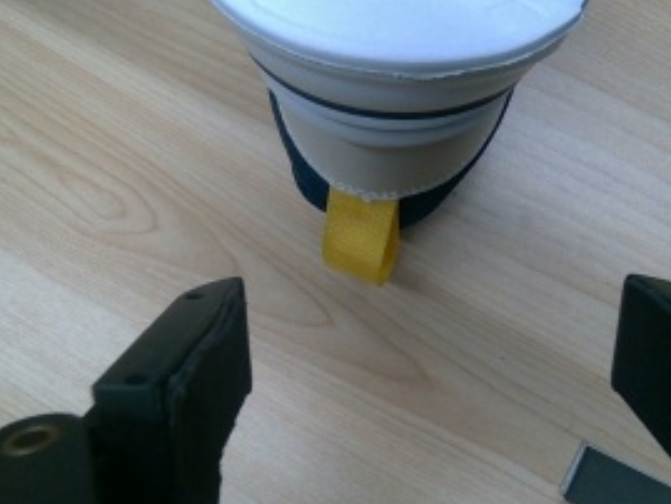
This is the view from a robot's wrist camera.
**Question:** Locate the shoe with one point.
**Answer:** (395, 46)

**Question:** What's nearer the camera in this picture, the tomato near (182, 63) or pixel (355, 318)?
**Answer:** no tomato visible

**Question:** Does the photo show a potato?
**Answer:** no

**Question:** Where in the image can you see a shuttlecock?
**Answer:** not in the image

